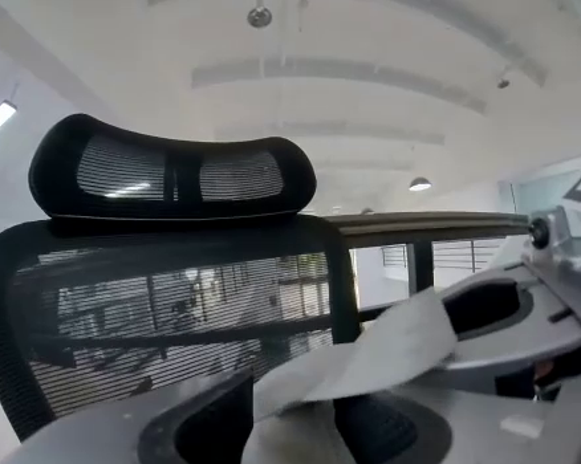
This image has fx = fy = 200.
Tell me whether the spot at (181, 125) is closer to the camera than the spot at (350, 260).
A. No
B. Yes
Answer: A.
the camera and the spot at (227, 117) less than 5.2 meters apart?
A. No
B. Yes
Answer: B.
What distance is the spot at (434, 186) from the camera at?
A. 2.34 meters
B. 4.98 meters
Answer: B.
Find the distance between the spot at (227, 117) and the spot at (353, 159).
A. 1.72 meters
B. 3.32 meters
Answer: B.
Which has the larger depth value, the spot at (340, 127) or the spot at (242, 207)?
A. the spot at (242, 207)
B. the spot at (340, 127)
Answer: B.
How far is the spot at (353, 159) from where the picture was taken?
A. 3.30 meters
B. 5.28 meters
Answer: B.
